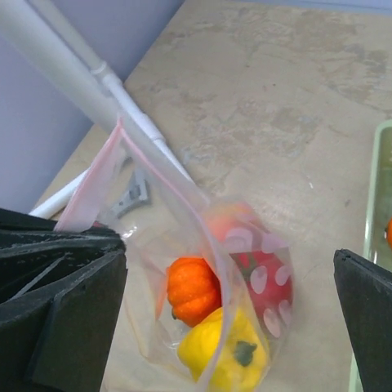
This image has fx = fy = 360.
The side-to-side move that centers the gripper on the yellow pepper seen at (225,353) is 0.5 centimeters left.
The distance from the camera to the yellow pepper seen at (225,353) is 29.2 centimeters.
